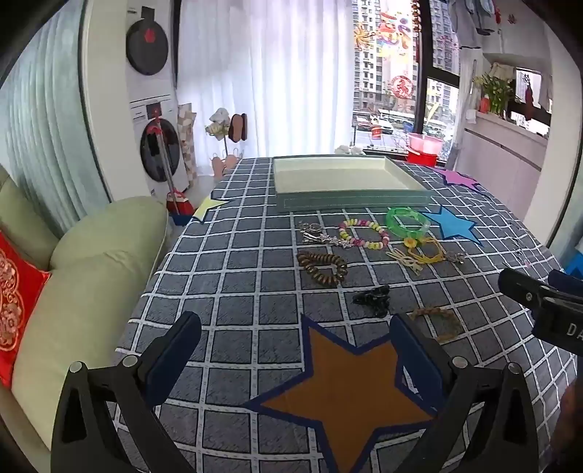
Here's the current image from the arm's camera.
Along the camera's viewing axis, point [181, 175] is 1657 mm out.
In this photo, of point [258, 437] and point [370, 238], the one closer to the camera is point [258, 437].
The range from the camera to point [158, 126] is 953 mm.
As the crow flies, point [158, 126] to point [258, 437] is 1383 mm.
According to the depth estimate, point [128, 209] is 511 mm from the camera.
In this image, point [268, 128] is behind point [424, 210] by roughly 1393 mm.
